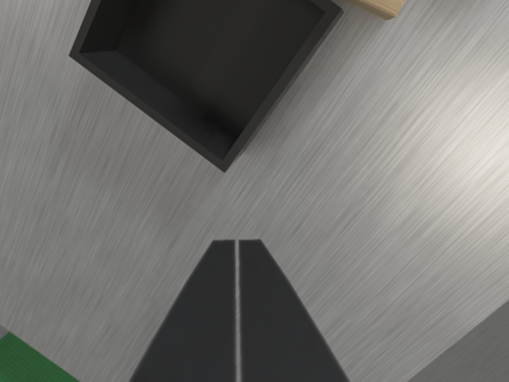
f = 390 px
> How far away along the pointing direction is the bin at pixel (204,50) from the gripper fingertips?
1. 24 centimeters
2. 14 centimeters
1
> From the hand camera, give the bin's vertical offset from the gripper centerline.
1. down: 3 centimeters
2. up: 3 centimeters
2
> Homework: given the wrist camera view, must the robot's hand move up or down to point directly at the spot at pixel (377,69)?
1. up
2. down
1
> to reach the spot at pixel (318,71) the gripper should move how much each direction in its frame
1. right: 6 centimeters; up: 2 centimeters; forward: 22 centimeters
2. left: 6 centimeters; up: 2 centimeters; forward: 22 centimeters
1
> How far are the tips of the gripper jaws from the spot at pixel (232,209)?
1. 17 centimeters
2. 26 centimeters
2
